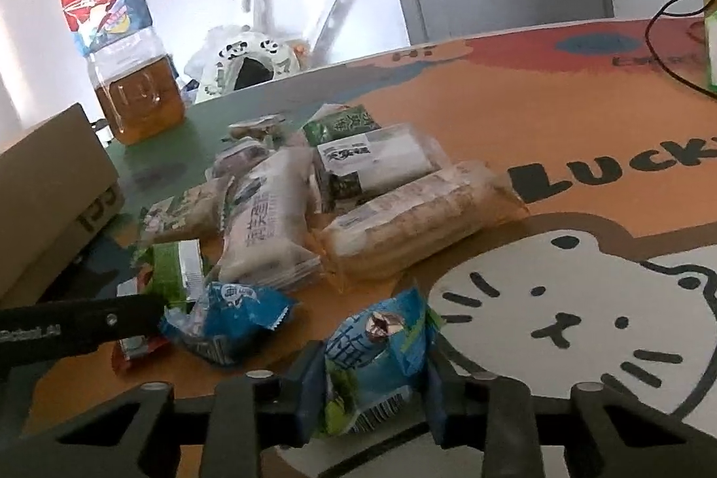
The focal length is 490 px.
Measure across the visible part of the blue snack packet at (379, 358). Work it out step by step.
Real span ≈ 3.5 cm
Edges: (376, 425), (383, 302)
Apparent span = √((383 − 376)² + (425 − 302)²) = 123 px
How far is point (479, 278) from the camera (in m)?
0.205
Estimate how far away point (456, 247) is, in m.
0.227
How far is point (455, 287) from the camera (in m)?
0.205
